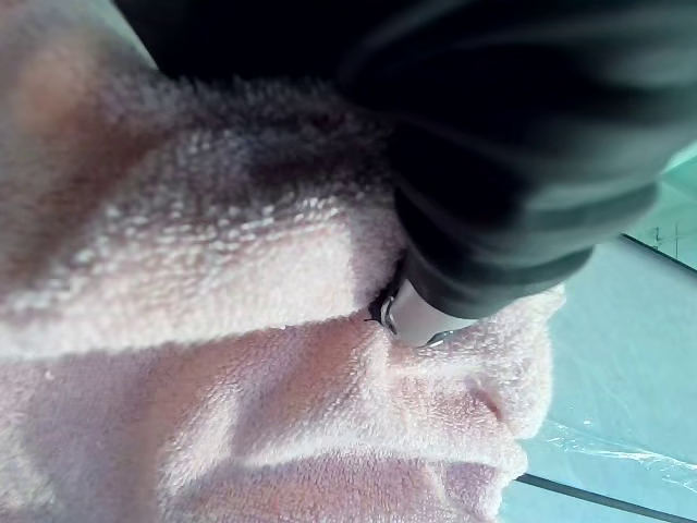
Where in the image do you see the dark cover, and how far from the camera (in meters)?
[512, 162], 0.053 meters

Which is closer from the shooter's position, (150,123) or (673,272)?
(150,123)

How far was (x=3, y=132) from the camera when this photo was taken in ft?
0.28

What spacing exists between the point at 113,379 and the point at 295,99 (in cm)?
10.8

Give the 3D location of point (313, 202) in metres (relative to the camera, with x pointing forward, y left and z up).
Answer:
(0.080, 0.011, 0.017)

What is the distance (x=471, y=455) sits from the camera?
12.7 cm

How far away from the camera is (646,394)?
28.4cm

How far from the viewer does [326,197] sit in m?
0.08

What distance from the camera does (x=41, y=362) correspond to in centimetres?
10.6

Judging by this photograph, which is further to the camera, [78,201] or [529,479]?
[529,479]

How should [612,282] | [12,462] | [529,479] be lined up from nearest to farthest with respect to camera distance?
[12,462] → [529,479] → [612,282]

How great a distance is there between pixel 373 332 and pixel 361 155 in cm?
5.2

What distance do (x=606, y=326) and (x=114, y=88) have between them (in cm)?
35.4

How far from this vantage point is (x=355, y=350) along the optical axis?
0.337 feet

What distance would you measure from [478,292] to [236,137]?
0.227ft

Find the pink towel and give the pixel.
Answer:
(272, 415)

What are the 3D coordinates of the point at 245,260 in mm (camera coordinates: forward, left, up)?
(81, 28, 3)

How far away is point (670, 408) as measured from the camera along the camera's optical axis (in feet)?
0.96

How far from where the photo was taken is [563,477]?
24.1 cm
